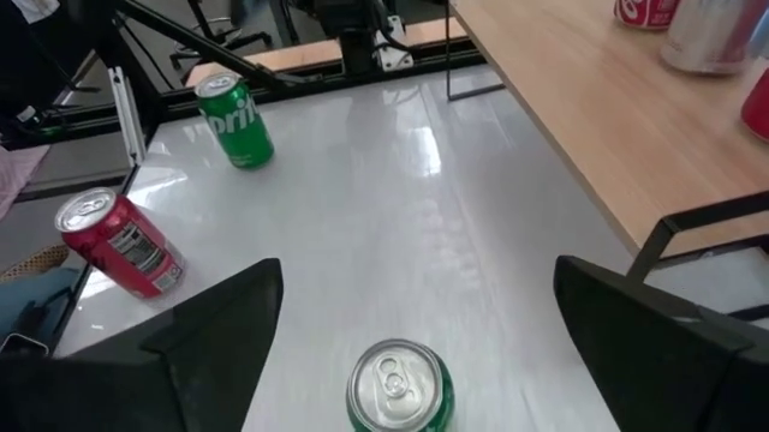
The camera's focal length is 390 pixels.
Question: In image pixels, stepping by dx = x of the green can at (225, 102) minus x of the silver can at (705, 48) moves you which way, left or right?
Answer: left

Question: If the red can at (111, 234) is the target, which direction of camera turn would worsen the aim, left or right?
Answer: right

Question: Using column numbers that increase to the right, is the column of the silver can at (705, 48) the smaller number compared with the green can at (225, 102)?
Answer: no

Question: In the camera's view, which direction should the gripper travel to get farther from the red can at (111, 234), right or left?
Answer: right

